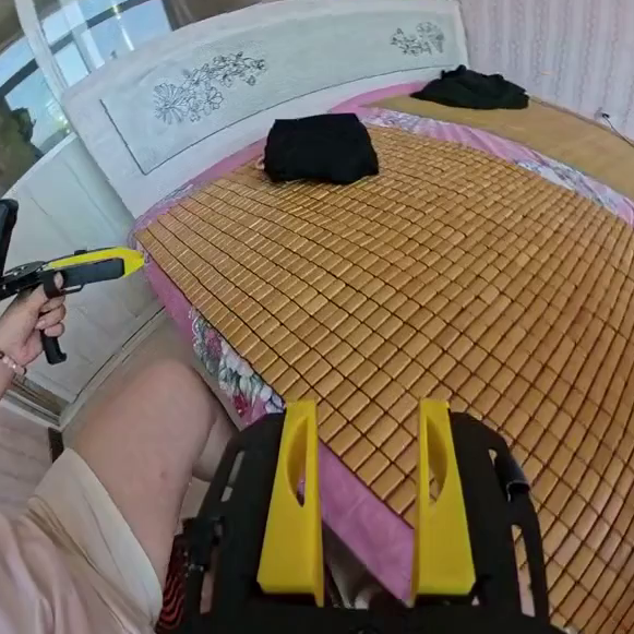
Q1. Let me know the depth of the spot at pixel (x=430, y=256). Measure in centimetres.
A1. The camera is 52.1 centimetres from the spot at pixel (x=430, y=256).

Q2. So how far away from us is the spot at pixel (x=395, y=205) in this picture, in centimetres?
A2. It's 64.1 centimetres away.

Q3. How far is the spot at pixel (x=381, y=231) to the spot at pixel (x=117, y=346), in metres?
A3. It comes to 1.387 metres.

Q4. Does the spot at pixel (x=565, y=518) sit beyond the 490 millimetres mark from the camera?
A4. no

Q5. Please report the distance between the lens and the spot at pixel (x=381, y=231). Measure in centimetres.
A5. That's 58.9 centimetres.

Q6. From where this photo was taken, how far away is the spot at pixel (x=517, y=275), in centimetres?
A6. It's 46.1 centimetres away.

